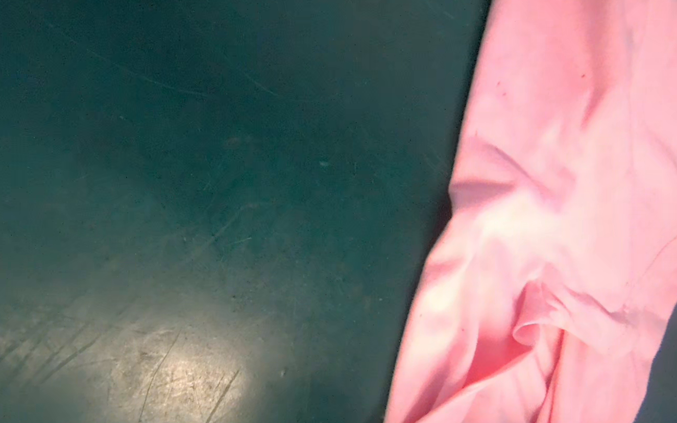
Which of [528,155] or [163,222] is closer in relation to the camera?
[163,222]

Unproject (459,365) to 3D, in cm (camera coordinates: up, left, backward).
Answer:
(-8.6, -7.0, -21.7)

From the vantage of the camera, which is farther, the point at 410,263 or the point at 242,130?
the point at 410,263

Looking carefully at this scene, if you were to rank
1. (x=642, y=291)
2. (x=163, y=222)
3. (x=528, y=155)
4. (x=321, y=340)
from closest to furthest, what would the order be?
(x=163, y=222) < (x=321, y=340) < (x=528, y=155) < (x=642, y=291)

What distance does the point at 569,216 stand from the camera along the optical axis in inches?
9.24

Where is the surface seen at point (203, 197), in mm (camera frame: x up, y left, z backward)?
(6, 63, -157)

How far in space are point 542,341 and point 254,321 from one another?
19.4 cm

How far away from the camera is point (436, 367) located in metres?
0.217

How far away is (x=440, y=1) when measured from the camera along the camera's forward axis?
0.603 ft

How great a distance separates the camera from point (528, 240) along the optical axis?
0.226 m

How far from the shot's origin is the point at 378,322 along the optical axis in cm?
20.5

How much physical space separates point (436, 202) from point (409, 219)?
0.019 meters

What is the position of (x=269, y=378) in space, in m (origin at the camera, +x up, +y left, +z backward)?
(-0.086, 0.038, -0.185)

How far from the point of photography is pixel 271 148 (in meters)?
0.164

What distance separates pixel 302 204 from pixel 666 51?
229 millimetres

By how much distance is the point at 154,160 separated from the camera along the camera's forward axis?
5.75 inches

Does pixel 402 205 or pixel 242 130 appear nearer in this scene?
pixel 242 130

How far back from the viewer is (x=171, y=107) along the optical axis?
0.145m

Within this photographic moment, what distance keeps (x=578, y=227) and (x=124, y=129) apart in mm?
261

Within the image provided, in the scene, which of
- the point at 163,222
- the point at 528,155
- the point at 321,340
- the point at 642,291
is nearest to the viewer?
the point at 163,222

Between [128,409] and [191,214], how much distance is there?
9.9cm

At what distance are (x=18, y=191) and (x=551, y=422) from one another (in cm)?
33.7

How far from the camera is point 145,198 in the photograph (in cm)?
14.7
